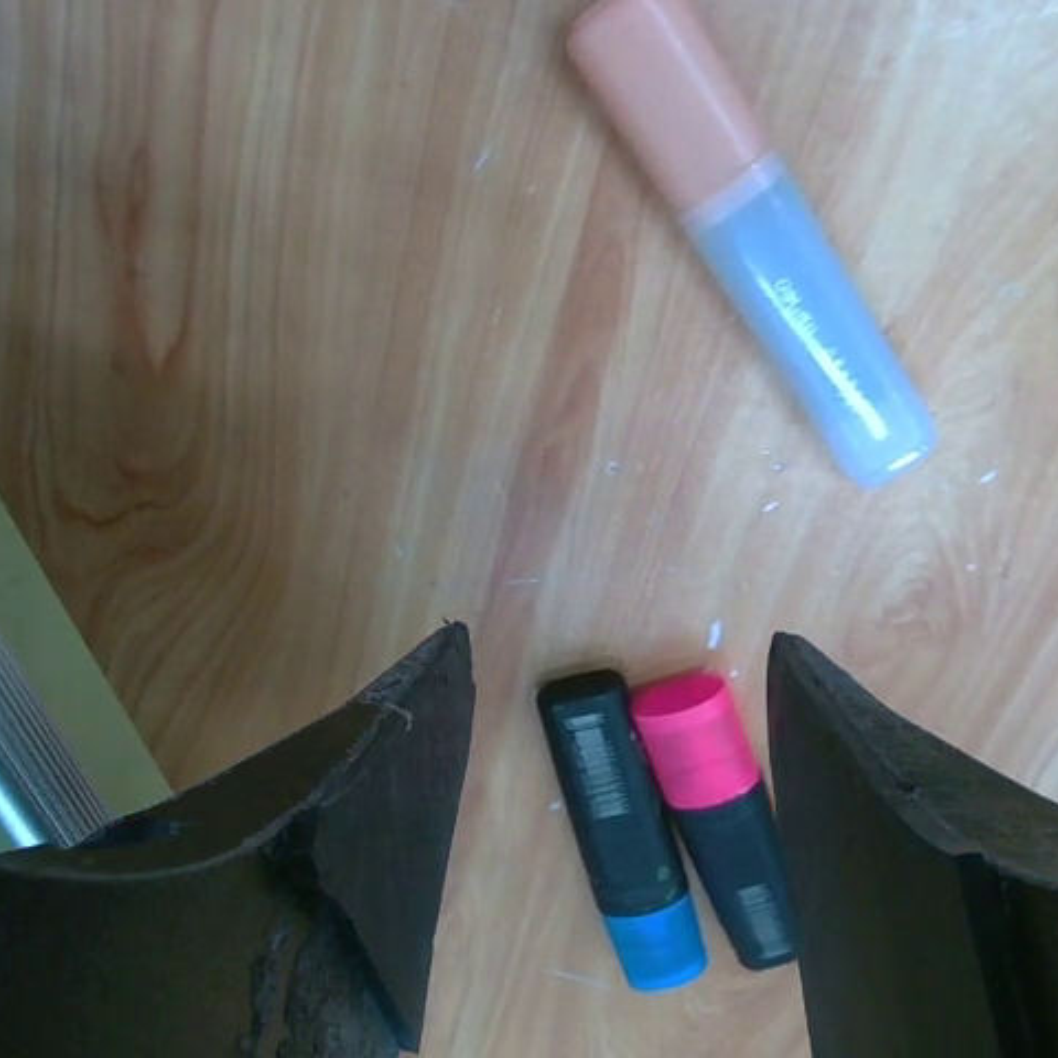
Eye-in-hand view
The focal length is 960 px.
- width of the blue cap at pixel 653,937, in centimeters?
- ~2.4 cm
